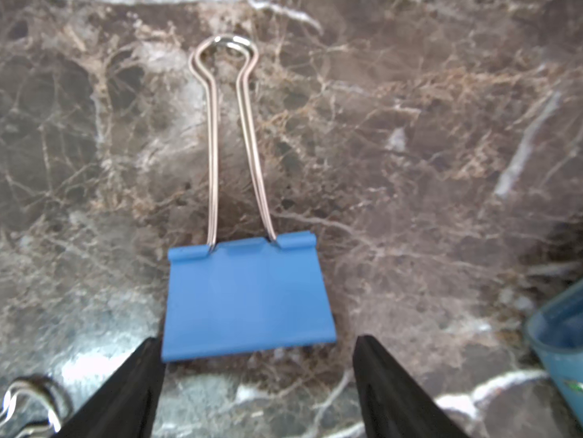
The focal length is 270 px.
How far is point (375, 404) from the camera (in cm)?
8.3
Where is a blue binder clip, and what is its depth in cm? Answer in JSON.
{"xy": [247, 300], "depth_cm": 8.3}
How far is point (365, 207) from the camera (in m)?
0.100
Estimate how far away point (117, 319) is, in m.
0.098
